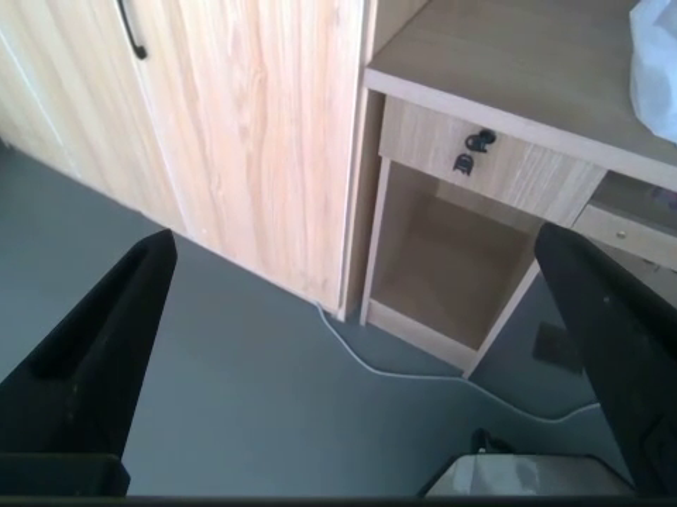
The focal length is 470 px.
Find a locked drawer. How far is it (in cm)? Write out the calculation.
Position in the image: (543, 182)
Edges: (383, 128), (587, 197)
Apparent size = √((587 - 383)² + (197 - 128)²) = 215 px
True size ≈ 28.6 cm
Distance from the camera = focal length · true size / apparent size = 470 · 28.6 / 215 = 62.5 cm
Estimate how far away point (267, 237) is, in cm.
100.4
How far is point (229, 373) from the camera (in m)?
1.077
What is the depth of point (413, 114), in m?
0.639
